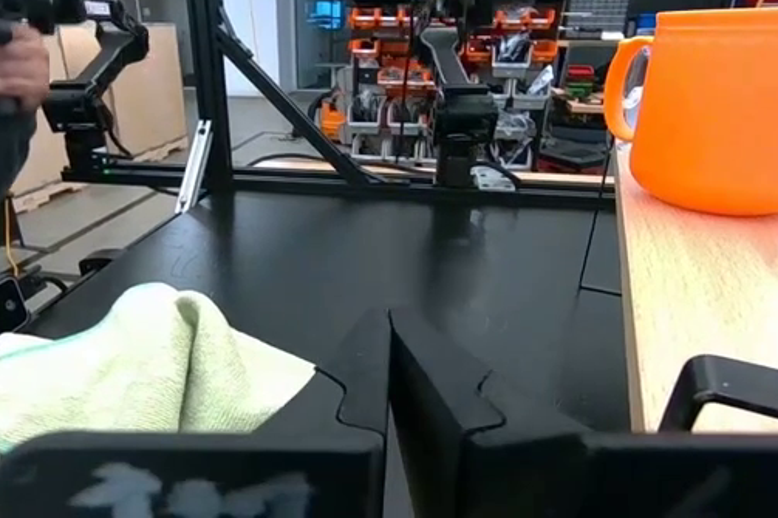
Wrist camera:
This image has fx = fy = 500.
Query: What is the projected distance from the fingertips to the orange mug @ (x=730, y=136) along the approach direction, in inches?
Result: 5.1 in.
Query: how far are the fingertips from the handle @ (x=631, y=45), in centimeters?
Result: 27.1 cm, roughly.
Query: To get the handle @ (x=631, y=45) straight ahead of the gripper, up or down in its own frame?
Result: For pointing at the handle @ (x=631, y=45), the required vertical shift in the tool frame is up.
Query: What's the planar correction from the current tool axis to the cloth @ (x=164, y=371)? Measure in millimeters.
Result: To center the cloth @ (x=164, y=371) on the tool axis, the gripper moves 100 mm to the left and 98 mm down.
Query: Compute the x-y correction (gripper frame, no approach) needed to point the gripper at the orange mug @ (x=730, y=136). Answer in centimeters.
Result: It's 16.6 cm to the right and 2.2 cm up.
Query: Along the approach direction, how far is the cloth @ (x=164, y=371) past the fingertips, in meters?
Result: Around 0.123 m to go.
